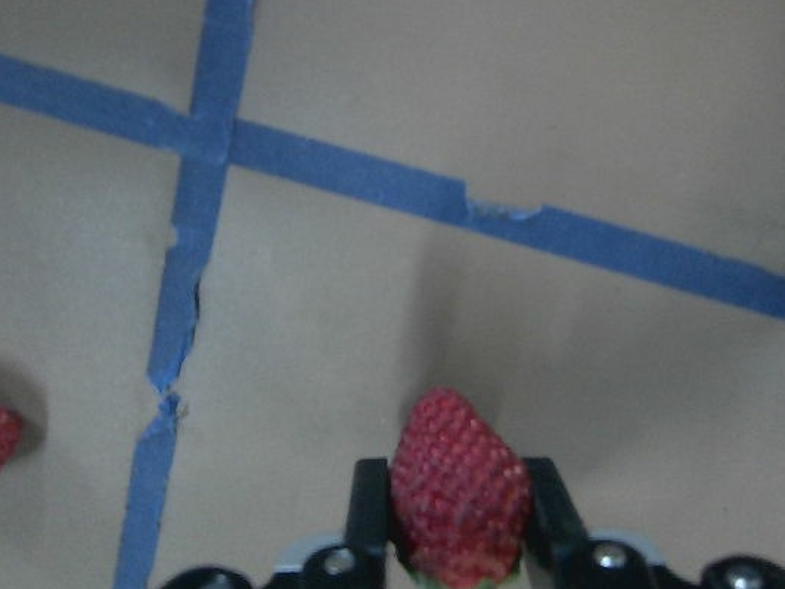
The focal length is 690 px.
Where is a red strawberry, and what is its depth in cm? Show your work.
Position in the image: (461, 487)
Endpoints: (391, 490), (530, 490)
Apparent span = 530 - 391 = 139 px
Actual span ≈ 2.8 cm
Depth = focal length · actual span / apparent span = 690 · 2.8 / 139 = 13.9 cm
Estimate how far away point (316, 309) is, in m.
0.153
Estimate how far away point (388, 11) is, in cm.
13.1
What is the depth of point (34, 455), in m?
0.173
